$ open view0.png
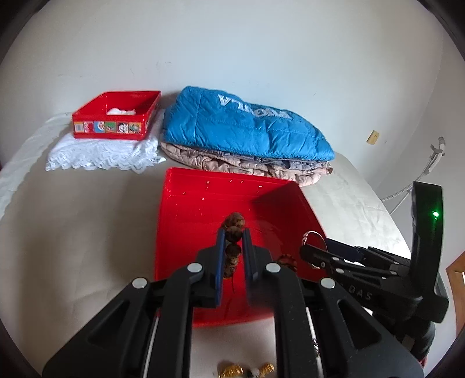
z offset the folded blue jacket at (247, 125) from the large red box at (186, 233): 5.0 inches
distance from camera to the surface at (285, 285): 2.6 inches
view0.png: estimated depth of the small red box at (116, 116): 12.9 inches
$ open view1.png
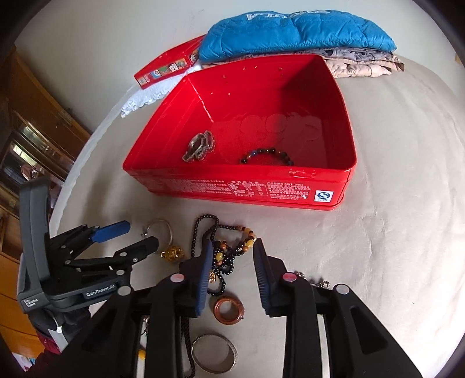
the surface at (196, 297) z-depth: 2.6 inches
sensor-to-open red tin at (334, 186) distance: 4.7 inches
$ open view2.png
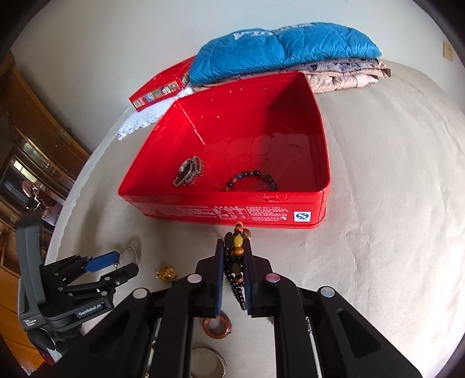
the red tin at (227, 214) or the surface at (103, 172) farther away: the surface at (103, 172)
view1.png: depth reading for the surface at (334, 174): 4.2 inches
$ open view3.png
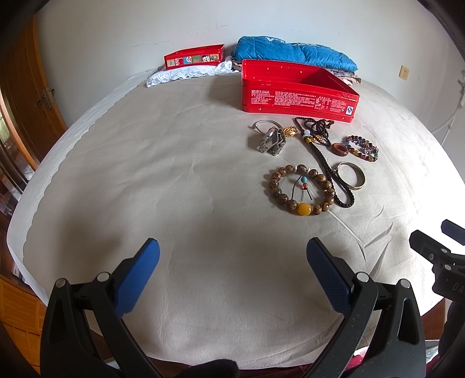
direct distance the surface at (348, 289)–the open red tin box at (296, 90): 12.6 inches
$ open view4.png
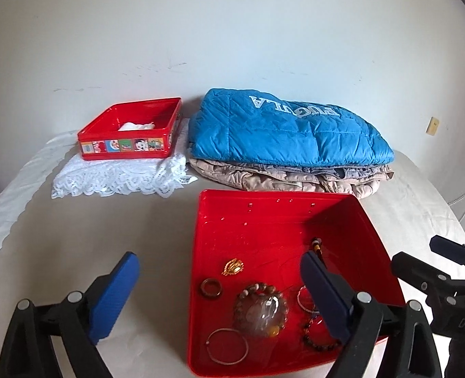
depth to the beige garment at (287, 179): 15.6 inches
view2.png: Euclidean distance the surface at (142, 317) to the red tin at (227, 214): 5.1 inches
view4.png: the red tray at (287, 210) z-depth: 12.6 inches
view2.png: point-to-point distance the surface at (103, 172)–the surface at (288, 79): 20.7 inches
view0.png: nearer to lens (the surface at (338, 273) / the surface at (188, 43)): the surface at (338, 273)
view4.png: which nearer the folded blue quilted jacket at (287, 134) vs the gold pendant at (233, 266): the gold pendant
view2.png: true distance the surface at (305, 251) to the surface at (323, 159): 3.5 inches
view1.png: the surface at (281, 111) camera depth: 9.4 inches
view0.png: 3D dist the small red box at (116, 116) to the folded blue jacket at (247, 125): 12.5 inches
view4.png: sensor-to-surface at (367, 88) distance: 22.1 inches
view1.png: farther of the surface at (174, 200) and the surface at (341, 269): the surface at (174, 200)
